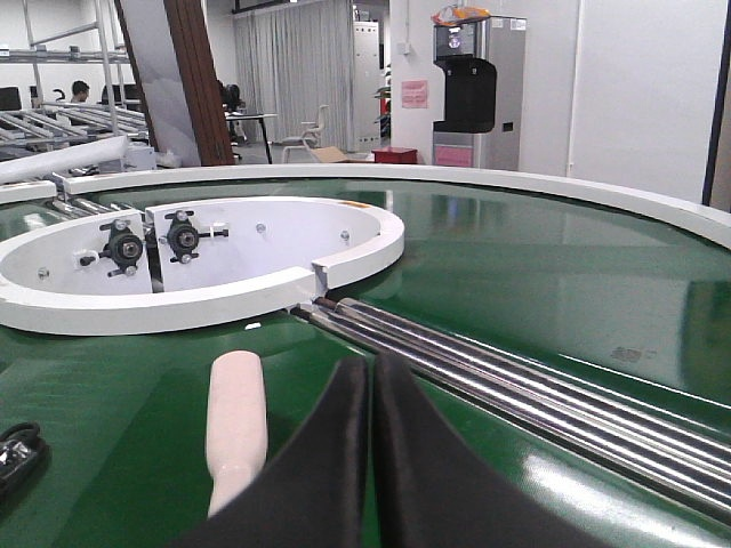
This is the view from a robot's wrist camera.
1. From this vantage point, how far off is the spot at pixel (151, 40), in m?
2.045 m
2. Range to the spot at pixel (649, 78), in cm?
311.5 cm
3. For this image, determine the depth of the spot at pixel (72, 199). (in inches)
56.1 in
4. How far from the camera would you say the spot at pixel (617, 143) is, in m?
3.317 m
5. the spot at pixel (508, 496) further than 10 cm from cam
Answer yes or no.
No
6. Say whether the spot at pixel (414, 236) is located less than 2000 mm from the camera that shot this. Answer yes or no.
Yes
